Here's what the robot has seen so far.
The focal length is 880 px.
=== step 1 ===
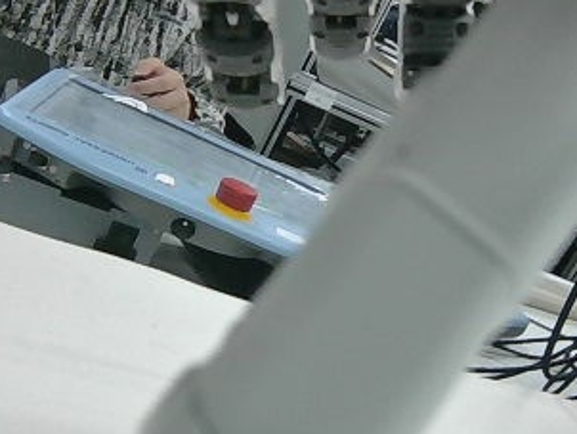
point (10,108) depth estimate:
624 mm.
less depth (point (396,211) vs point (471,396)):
Point (396,211).
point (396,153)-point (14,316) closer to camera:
Point (396,153).
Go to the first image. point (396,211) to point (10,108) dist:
597 mm.
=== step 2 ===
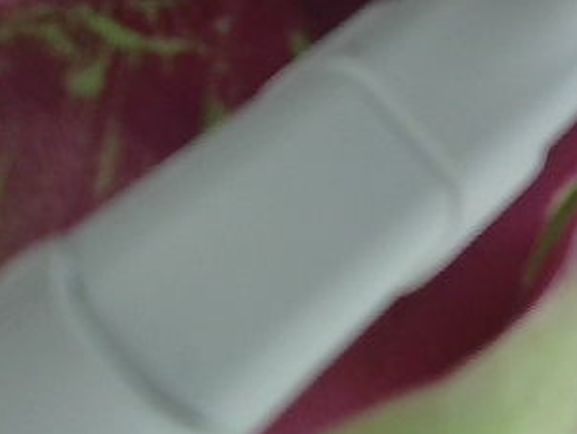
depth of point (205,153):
66 mm.
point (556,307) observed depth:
81 mm.
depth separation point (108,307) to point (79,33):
20 mm.
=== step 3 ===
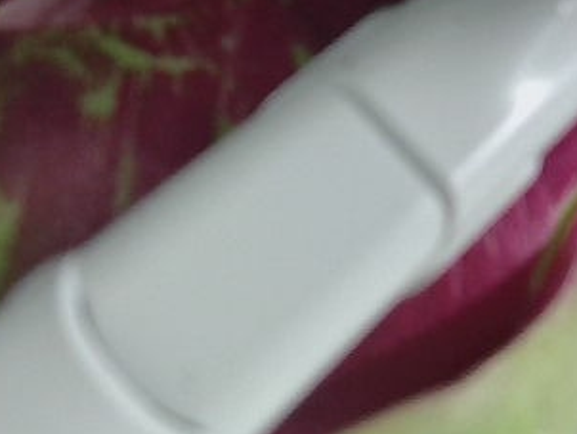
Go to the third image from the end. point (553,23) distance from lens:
66 mm.
